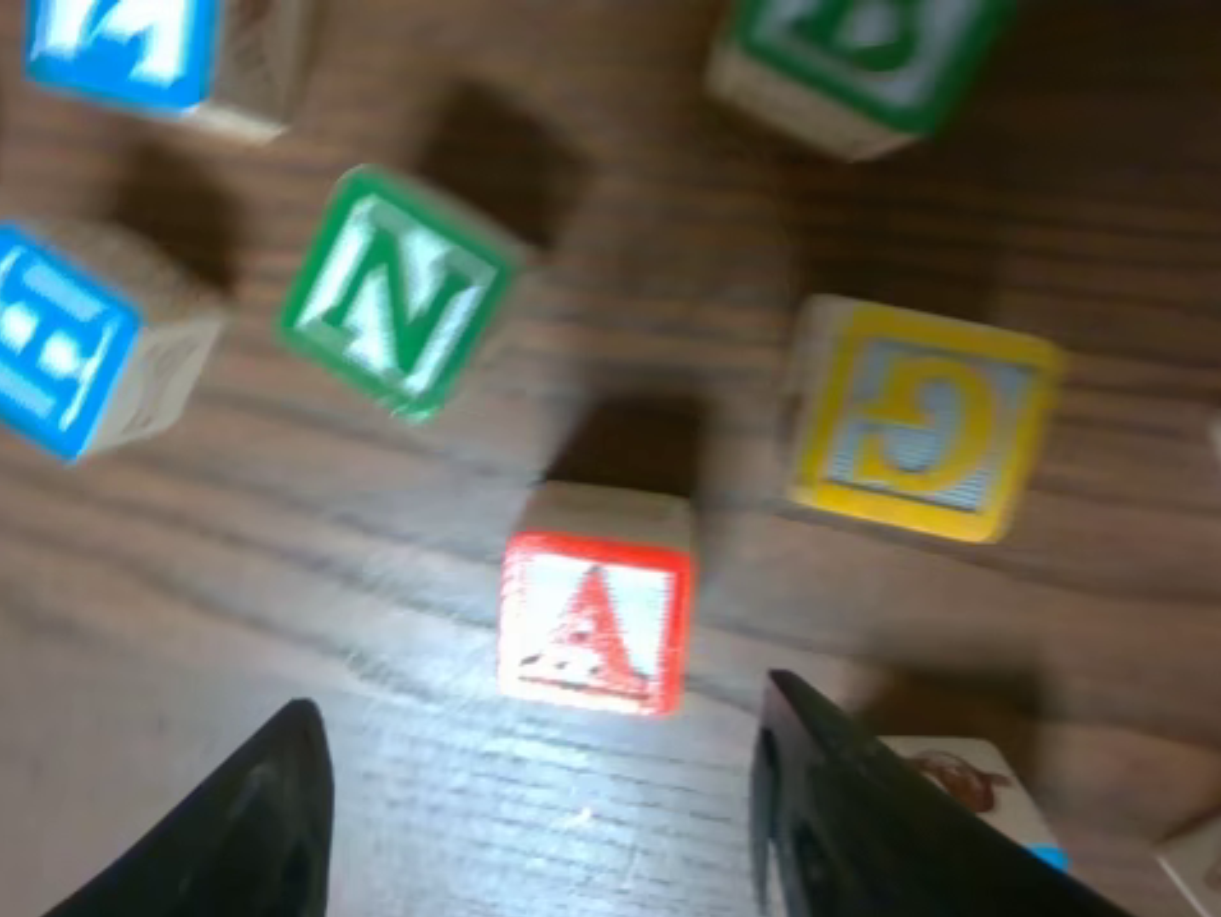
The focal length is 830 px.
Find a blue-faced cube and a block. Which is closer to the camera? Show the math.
Blue-faced cube: pixel (85, 323), depth ≈ 13.5 cm
Block: pixel (931, 386), depth ≈ 11.5 cm
Comparison: 11.5 < 13.5
Closer to the camera: block
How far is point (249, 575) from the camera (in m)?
0.176
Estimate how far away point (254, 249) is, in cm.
15.9
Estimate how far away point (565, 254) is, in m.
0.150
